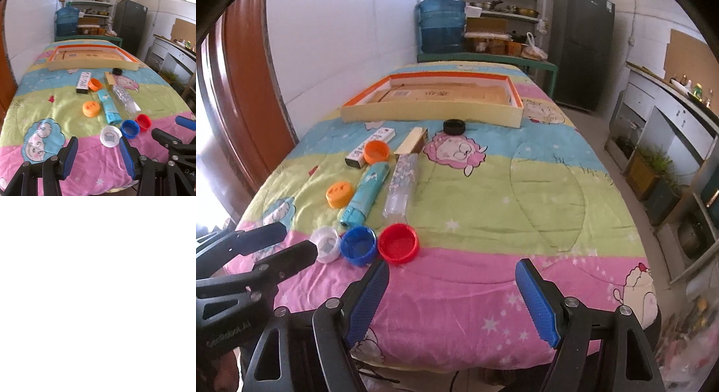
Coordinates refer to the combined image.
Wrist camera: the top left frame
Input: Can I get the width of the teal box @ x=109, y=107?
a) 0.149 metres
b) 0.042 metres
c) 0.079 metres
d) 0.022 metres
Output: d) 0.022 metres
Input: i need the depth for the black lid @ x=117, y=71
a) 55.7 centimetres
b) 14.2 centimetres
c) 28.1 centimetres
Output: c) 28.1 centimetres
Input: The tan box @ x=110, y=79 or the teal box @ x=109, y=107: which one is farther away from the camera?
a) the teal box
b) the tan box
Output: b) the tan box
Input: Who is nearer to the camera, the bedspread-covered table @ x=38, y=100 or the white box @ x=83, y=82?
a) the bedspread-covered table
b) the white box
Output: a) the bedspread-covered table
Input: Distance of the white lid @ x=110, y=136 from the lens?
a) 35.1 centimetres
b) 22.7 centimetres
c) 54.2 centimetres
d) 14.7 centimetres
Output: d) 14.7 centimetres
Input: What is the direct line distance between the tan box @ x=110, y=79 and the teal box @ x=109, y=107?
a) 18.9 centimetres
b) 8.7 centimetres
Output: b) 8.7 centimetres
